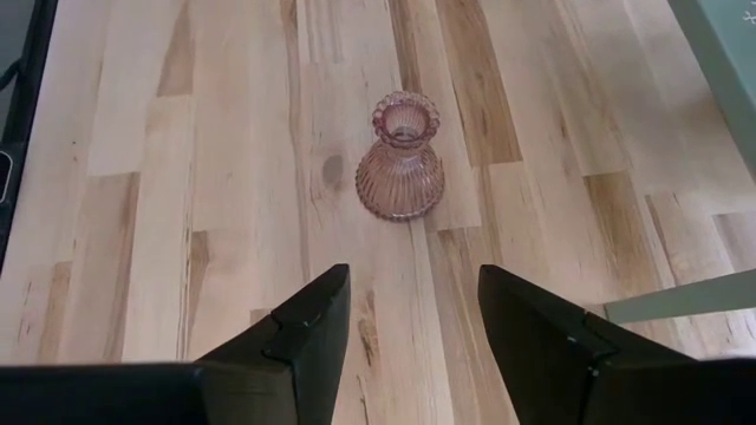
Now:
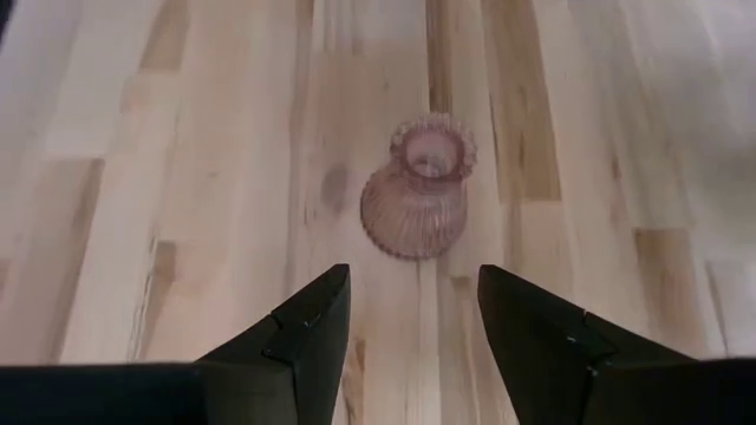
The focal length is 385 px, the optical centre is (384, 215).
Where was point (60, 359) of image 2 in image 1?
[125, 333]
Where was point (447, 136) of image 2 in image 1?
[416, 108]
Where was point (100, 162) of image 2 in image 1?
[137, 174]
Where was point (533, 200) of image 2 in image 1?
[498, 163]
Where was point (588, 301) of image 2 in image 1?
[556, 241]
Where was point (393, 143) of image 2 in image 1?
[375, 118]
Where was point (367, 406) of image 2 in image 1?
[381, 342]
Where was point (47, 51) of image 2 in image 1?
[80, 90]
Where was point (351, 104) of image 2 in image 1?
[339, 103]
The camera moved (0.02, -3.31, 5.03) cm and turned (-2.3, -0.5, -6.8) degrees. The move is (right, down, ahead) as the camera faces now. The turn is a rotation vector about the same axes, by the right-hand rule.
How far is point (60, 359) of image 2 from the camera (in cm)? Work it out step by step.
Same point in image 1: (125, 333)
Lens distortion: small
Corrected for the turn = (125, 333) rotated by (2.3, 0.5, 6.8) degrees = (121, 285)
Shift in y = 285 - 359 = -74 px
Pixels from centre = 285 - 215 = 70 px
Depth = (focal length * move down - pixels from centre * move ahead) / shift = (385 * (-3.31) - 70 * 5.03) / (-74) = (-1274.35 - 352.1) / (-74) = -1626.45 / (-74) = 22.0 cm
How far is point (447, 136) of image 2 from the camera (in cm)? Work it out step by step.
Same point in image 1: (416, 108)
Lens distortion: small
Corrected for the turn = (416, 108) rotated by (2.3, 0.5, 6.8) degrees = (433, 96)
Shift in y = 96 - 136 = -40 px
Pixels from centre = 96 - 215 = -119 px
Depth = (focal length * move down - pixels from centre * move ahead) / shift = (385 * (-3.31) - (-119) * 5.03) / (-40) = (-1274.35 - (-598.57)) / (-40) = -675.78 / (-40) = 16.9 cm
